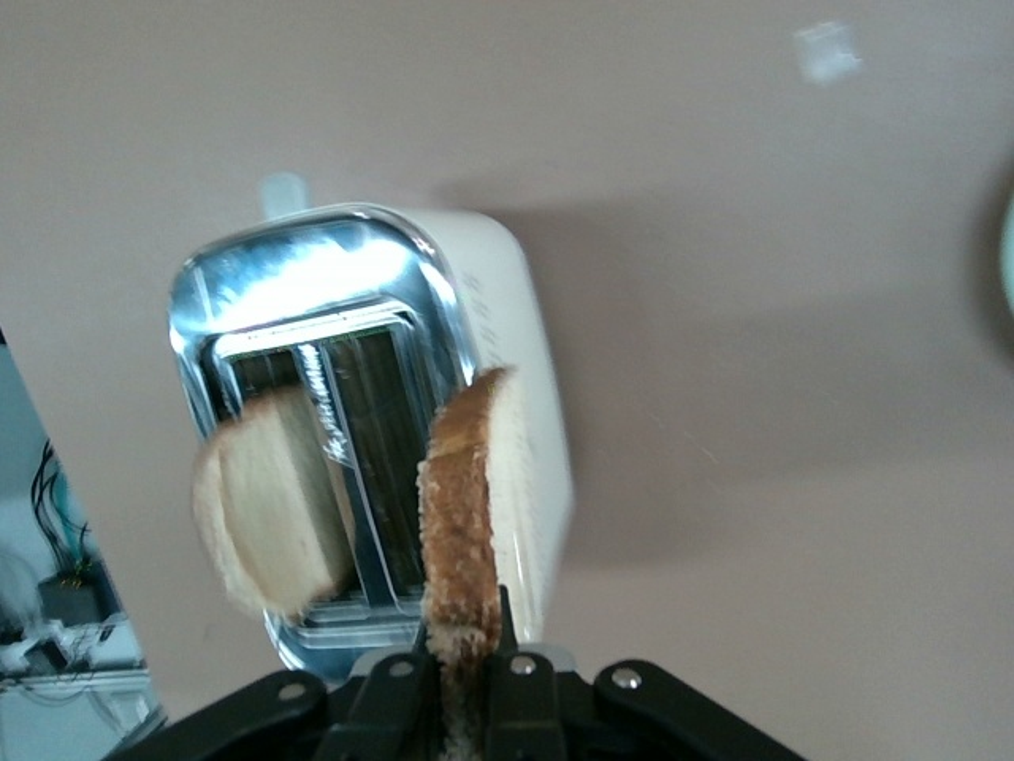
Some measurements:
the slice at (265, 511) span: 9.9 centimetres.
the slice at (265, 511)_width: 6.6 centimetres.
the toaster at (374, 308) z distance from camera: 26.7 centimetres.
